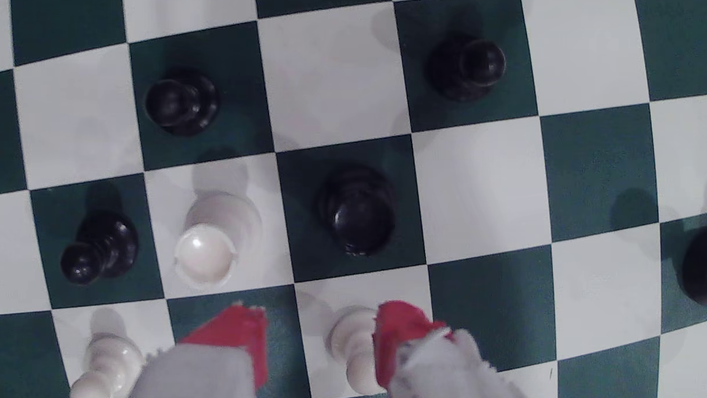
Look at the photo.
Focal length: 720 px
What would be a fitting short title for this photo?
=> Gripper over a chess game
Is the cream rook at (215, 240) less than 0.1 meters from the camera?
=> Nope.
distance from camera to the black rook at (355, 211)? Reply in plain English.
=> Looks like 0.165 meters.
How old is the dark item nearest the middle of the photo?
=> The photo can't tell us how old it is.
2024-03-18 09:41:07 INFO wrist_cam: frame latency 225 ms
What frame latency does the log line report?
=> The log line reports a frame latency of 225 ms.
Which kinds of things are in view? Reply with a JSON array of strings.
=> ["chessboard", "black chess pieces", "white chess pieces", "gripper fingers with red tips"]
